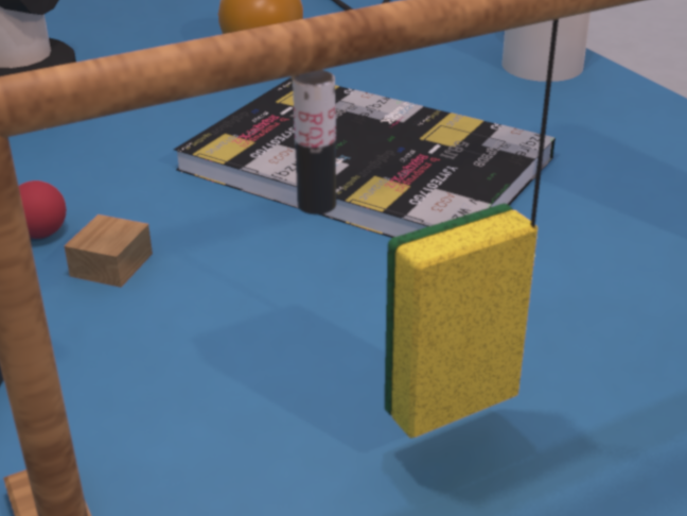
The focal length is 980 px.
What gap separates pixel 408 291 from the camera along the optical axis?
1.343ft

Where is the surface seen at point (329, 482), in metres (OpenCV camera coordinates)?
(-0.007, 0.106, 0.464)

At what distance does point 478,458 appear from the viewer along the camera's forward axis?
0.477 m

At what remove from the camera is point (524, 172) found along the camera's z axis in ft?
2.267

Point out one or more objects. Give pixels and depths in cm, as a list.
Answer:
- book [375,159]: 69.7 cm
- battery [315,141]: 33.3 cm
- sponge [456,316]: 42.3 cm
- block [108,251]: 59.1 cm

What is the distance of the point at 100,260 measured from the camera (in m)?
0.592

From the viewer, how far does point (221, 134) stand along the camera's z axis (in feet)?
2.407

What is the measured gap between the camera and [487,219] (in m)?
0.426

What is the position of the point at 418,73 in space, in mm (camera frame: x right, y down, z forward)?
(67, -164, 872)

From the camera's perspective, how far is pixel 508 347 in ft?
1.483

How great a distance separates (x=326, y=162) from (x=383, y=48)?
0.044 m

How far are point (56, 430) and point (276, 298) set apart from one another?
25.4 cm

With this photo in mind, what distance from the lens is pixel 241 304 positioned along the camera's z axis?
1.915ft
